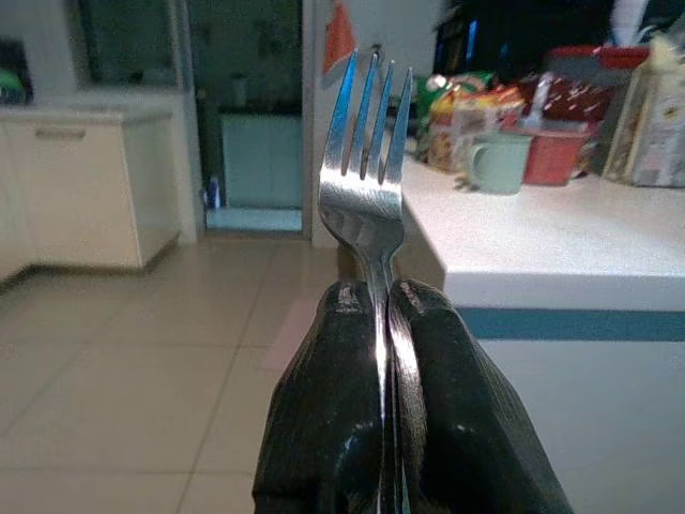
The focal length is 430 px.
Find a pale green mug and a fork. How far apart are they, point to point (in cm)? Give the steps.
Pale green mug: pixel (498, 154), depth ≈ 59.3 cm
Fork: pixel (360, 195), depth ≈ 12.6 cm
Difference across the image ≈ 24.2 cm
Depth difference = 59.3 − 12.6 = 46.7 cm
Total distance = √(difference across the image² + depth difference²) = √(24.2² + 46.7²) = 52.6 cm
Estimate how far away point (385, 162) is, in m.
0.150
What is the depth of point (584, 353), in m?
0.391
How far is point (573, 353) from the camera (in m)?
0.390
